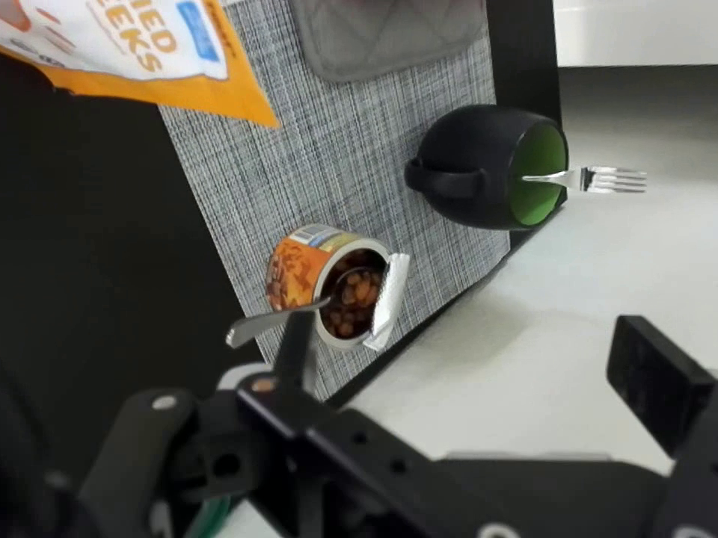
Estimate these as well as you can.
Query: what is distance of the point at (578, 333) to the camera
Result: 0.525 m or so.
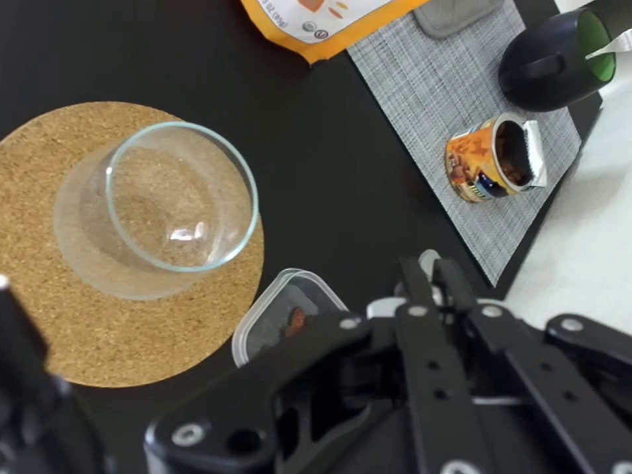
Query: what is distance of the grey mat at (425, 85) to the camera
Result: 0.514 m or so.
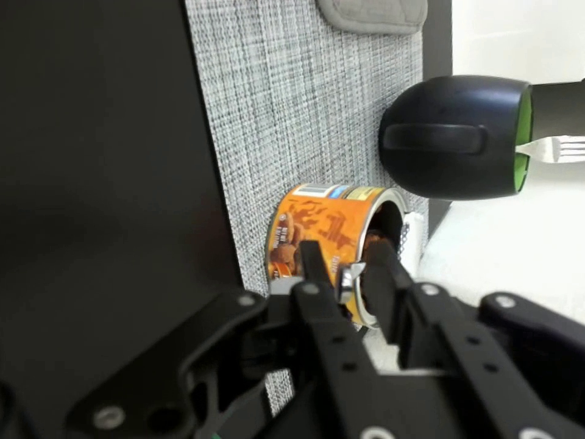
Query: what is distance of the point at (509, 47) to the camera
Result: 0.625 m or so.
